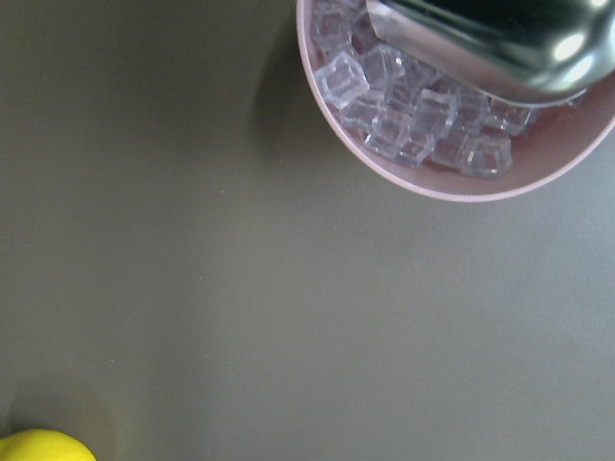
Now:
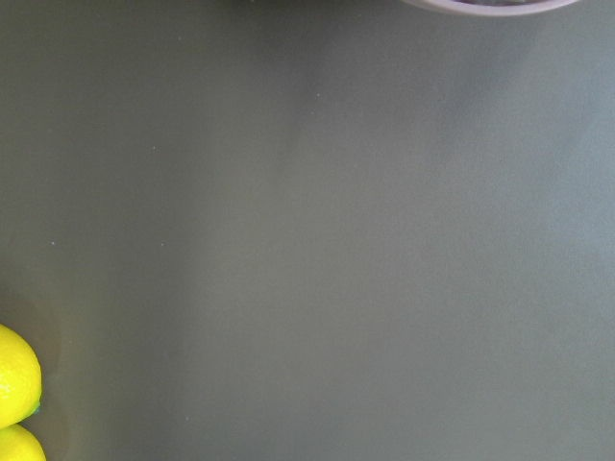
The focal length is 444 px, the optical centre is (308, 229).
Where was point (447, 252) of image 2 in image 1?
[449, 354]
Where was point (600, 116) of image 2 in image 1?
[563, 241]
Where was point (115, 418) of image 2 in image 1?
out of view
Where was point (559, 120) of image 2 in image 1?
[531, 245]
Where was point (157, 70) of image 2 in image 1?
[209, 223]
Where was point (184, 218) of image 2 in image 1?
[230, 339]
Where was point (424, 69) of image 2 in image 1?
[422, 213]
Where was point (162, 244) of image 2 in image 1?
[211, 362]
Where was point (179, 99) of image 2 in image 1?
[227, 245]
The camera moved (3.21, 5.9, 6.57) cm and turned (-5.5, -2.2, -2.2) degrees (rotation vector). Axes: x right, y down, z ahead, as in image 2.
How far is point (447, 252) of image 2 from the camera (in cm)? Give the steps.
In image 1: (449, 354)
Lens distortion: small
Without the rotation = (449, 354) rotated by (5.5, 2.2, 2.2) degrees = (461, 316)
Parallax in y = 316 - 252 = 64 px
Pixels from centre = 316 - 229 = 87 px
Depth = (focal length * move down - pixels from centre * move ahead) / parallax = (444 * 5.9 - 87 * 6.57) / 64 = (2619.6 - 571.59) / 64 = 2048.01 / 64 = 32.0 cm
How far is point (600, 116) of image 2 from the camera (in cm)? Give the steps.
In image 1: (563, 241)
Lens distortion: small
Without the rotation = (563, 241) rotated by (5.5, 2.2, 2.2) degrees = (587, 208)
Parallax in y = 208 - 116 = 92 px
Pixels from centre = 208 - 229 = -21 px
Depth = (focal length * move down - pixels from centre * move ahead) / parallax = (444 * 5.9 - (-21) * 6.57) / 92 = (2619.6 - (-137.97)) / 92 = 2757.57 / 92 = 30.0 cm
